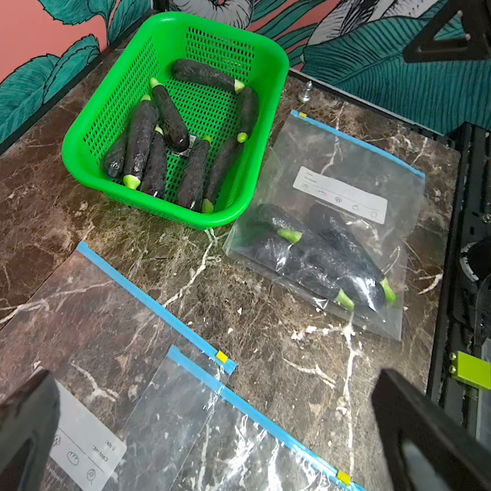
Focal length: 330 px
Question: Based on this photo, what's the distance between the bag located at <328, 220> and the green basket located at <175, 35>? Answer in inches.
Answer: Approx. 16.7in

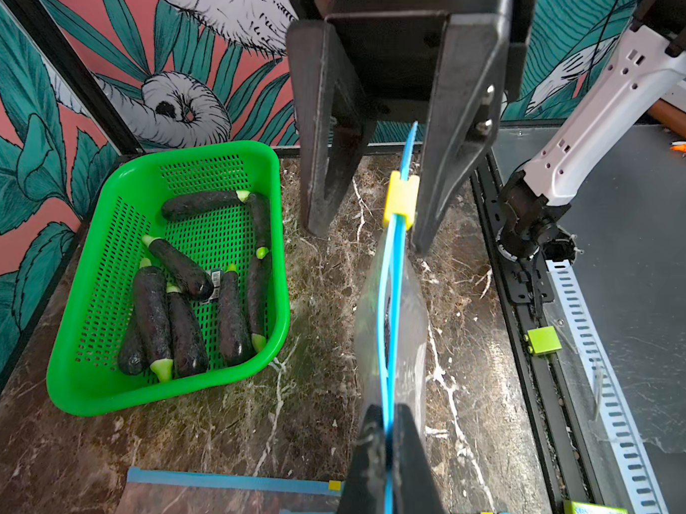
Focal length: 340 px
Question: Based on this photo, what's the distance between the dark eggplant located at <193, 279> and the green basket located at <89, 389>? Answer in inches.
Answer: Approx. 6.3in

